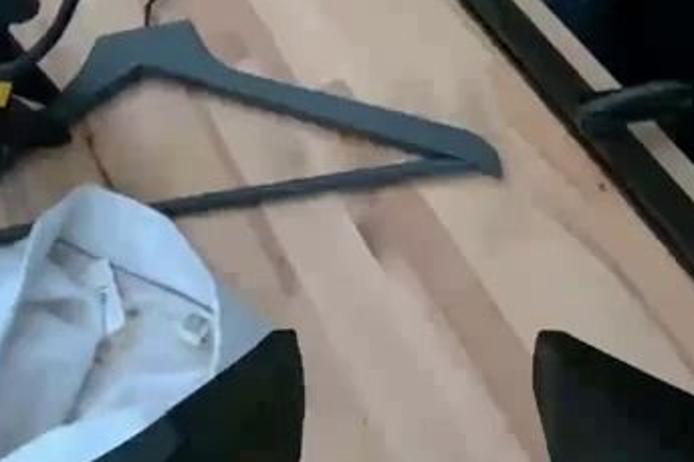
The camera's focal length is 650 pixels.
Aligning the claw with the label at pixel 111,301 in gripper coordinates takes 153 millimetres left and 102 millimetres down.
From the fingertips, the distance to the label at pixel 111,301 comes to 300 millimetres.
